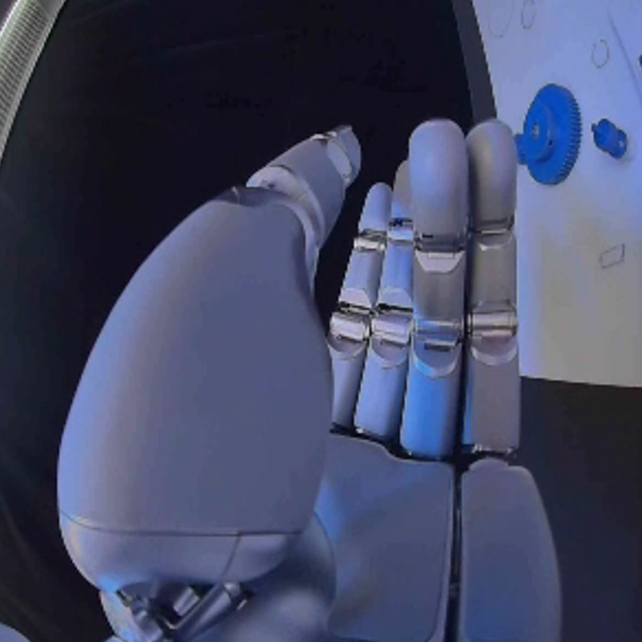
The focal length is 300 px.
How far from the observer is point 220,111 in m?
0.68

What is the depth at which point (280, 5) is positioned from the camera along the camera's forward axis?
2.244 feet

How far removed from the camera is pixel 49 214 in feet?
2.33

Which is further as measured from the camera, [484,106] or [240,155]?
[240,155]

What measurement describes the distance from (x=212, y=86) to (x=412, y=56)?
22.22 inches

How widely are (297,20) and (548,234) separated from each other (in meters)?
0.84

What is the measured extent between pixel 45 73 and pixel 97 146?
725 millimetres

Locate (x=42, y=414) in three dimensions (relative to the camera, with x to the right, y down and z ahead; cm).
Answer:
(-85.2, 27.9, 67.2)

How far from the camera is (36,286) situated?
697 millimetres

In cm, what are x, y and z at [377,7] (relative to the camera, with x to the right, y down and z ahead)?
(18.4, -72.0, 66.0)

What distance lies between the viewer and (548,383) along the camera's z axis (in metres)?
0.20

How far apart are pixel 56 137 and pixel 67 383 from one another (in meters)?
0.74

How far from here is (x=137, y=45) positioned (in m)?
0.73

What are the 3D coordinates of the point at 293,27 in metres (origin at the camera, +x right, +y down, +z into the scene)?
(-0.068, -0.669, 0.676)

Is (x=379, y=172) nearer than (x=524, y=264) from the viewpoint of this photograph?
No

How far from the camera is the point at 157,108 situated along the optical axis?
696mm

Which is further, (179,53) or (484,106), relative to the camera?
(179,53)

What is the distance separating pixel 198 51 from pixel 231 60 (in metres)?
0.13

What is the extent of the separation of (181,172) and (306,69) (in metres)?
0.40

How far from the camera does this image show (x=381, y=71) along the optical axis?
0.65 metres

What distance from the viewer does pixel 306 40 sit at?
67.0 centimetres
